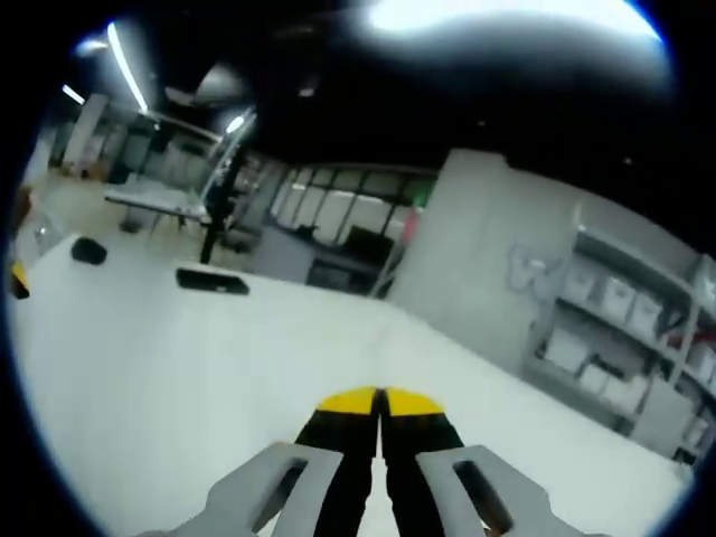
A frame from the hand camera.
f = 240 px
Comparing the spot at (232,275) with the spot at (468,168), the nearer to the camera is the spot at (232,275).
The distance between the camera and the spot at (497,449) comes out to 26.6 centimeters.
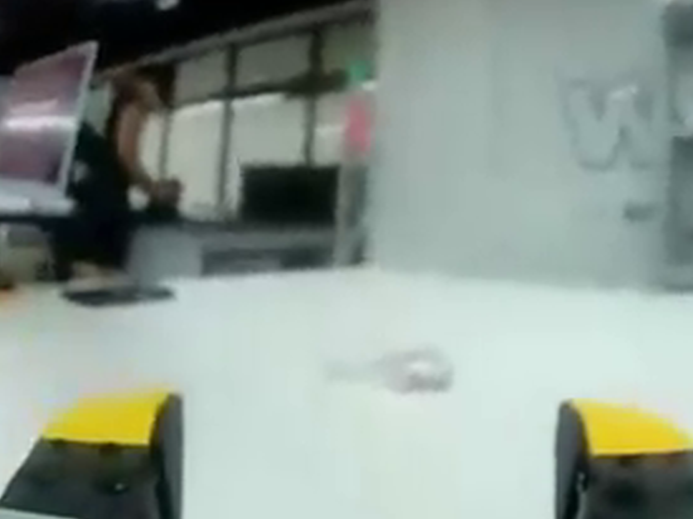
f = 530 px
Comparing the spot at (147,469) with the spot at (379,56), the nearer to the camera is the spot at (147,469).
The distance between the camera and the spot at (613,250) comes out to 131.8 centimeters.
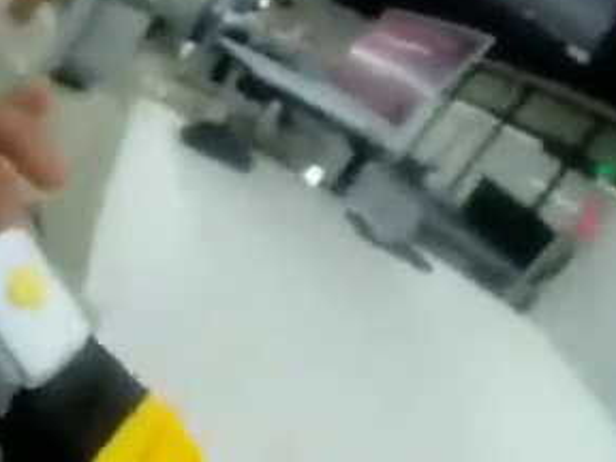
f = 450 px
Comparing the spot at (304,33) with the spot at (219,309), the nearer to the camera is the spot at (219,309).
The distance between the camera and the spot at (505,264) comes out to 263.8 centimeters.
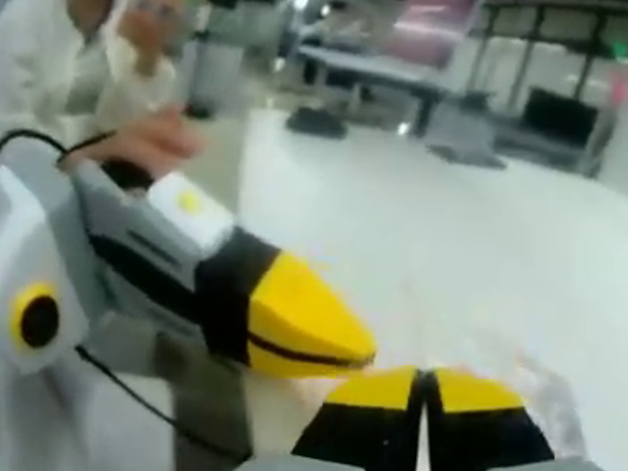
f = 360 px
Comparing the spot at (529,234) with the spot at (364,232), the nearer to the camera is the spot at (364,232).
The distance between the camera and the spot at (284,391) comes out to 15.1 centimeters.
